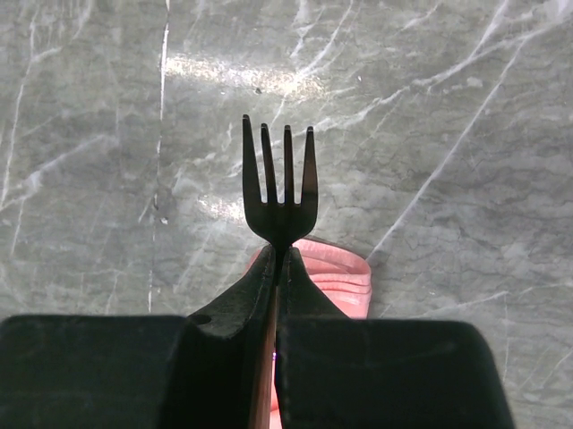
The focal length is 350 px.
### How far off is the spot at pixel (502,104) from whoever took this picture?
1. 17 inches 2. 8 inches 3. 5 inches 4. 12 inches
2.

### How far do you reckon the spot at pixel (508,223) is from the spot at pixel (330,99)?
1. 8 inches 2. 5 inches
2.

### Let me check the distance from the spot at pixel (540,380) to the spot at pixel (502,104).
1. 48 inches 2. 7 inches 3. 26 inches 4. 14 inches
2.

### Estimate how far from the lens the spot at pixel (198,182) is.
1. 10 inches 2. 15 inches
1.

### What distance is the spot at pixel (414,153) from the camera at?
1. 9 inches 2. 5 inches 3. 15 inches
1.

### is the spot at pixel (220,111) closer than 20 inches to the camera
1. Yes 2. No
1.

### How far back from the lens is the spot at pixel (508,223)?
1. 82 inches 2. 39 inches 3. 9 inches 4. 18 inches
3.

